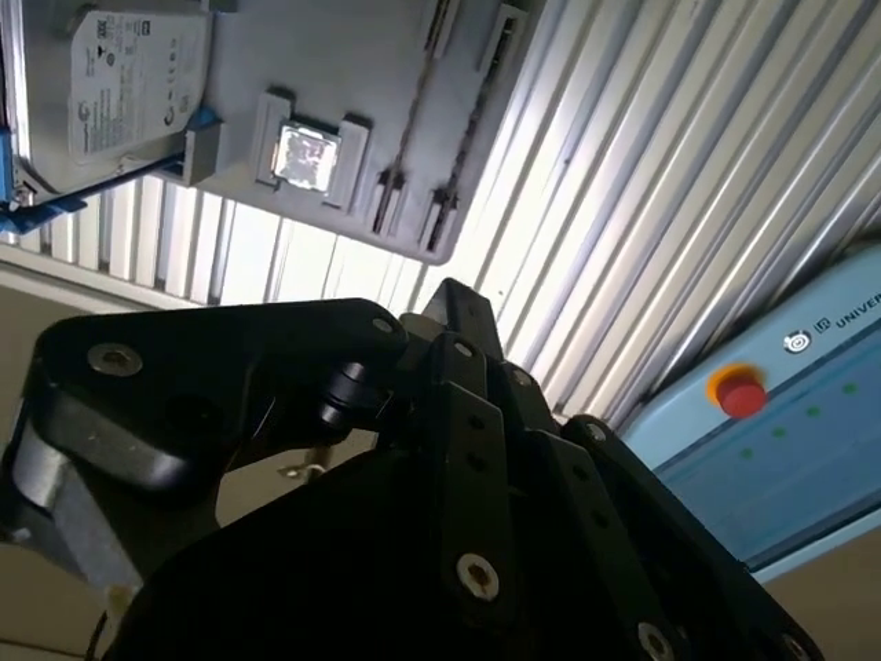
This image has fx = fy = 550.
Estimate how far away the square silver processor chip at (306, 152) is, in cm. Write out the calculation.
Physical size ~ 3.6 cm
Edges: (297, 187), (314, 128)
Size in the image = sqrt((314 - 297)**2 + (187 - 128)**2) = 61 px
Distance = focal length * physical size / size in the image = 550 * 3.6 / 61 = 32.5 cm
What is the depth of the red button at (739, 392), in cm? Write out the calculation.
Physical size ~ 3.0 cm
Edges: (731, 375), (751, 415)
Size in the image = sqrt((751 - 731)**2 + (415 - 375)**2) = 45 px
Distance = focal length * physical size / size in the image = 550 * 3.0 / 45 = 36.7 cm
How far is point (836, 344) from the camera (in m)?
0.36
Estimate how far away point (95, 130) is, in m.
0.23
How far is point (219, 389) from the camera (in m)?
0.08
